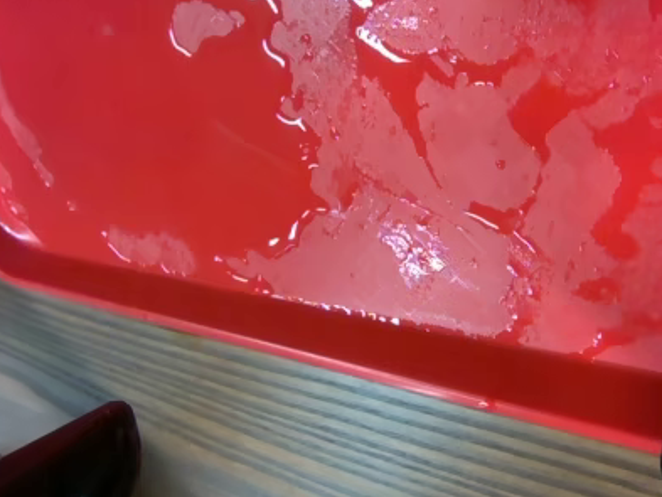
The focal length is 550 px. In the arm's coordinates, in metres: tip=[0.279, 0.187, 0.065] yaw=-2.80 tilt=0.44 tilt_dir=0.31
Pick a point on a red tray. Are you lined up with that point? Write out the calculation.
Red tray: at (516, 169)
Going straight down, the gripper lands at: (513, 256)
Error right in the image ≈ -0.001 m
Error up in the image ≈ 0.026 m
Image right, in the arm's axes = (cos(yaw), sin(yaw)) = (cos(-2.80), sin(-2.80)) = (-0.942, -0.335)
Image up, in the arm's axes = (-sin(yaw), cos(yaw)) = (0.335, -0.942)
Move = error right · image right + error up · image up = -0.001 · (-0.942, -0.335) + 0.026 · (0.335, -0.942) = (0.010, -0.024) m
Goal = tip + move = (0.279, 0.187) + (0.010, -0.024) = (0.289, 0.163) m
Length of the move = √(0.010² + (-0.024)²) = 0.026 m
Lined up (within 0.02 m)? 0.026 ≥ 0.02, so no
